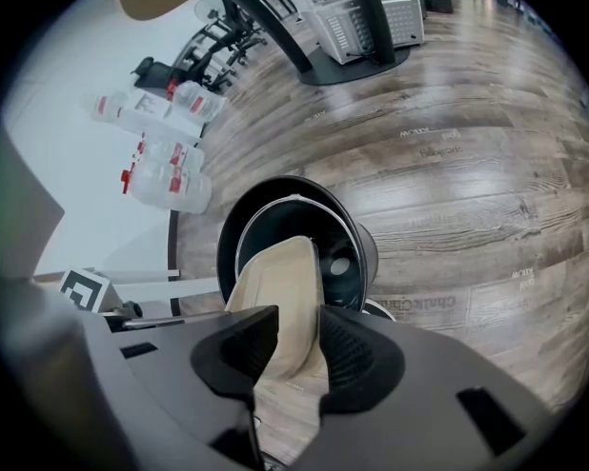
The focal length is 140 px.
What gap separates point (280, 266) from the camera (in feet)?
0.54

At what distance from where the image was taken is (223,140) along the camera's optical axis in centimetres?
88.0

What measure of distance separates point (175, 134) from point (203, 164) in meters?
0.60

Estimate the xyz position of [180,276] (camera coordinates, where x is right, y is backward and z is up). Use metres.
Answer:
(-1.054, -1.123, -0.379)

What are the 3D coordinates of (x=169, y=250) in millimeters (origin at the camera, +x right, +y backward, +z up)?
(-1257, -1195, -152)

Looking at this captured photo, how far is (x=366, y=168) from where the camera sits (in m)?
0.37

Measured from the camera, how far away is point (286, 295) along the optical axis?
0.14 m

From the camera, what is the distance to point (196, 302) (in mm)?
899

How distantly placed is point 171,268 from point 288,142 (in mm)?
1554

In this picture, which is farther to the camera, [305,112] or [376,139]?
[305,112]

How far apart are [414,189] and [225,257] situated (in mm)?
448

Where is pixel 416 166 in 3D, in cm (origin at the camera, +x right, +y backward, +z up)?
(31.8, -29.3, 17.9)

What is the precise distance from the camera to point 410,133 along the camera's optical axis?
0.976 feet

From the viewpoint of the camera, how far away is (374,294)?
0.33m

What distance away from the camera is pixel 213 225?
30.82 inches

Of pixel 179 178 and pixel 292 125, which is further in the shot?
pixel 179 178

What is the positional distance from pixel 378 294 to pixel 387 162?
354 mm

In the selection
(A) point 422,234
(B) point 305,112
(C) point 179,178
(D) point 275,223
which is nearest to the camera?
(D) point 275,223

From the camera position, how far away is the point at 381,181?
13.47 inches

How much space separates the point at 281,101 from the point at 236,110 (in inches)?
20.52

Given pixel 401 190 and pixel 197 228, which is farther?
pixel 197 228

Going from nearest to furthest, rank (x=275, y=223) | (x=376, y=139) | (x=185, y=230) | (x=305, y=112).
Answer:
(x=275, y=223) < (x=376, y=139) < (x=305, y=112) < (x=185, y=230)

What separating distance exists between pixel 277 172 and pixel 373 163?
34.2cm
